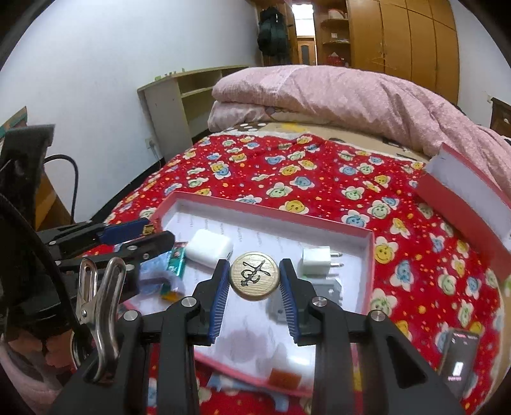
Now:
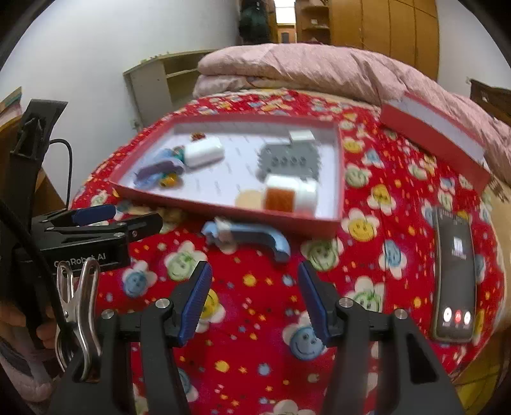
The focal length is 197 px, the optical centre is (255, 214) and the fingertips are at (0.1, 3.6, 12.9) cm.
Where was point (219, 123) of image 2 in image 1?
[228, 209]
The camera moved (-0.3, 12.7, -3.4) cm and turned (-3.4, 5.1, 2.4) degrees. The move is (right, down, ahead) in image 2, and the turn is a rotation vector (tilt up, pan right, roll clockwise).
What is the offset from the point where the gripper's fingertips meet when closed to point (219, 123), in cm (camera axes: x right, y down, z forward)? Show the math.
In image 1: (228, 209)
Lens distortion: too large to triangulate
Depth by eye: about 28.9 cm
Right of the camera: about -5.7 cm
Down from the camera: about -14.7 cm
Offset = (right, down, depth) - fingertips = (-5.7, -14.7, 28.9) - (0.1, 3.6, 12.9) = (-5.8, -18.3, 16.0) cm
If I closed now, would that point be between the fingertips? no
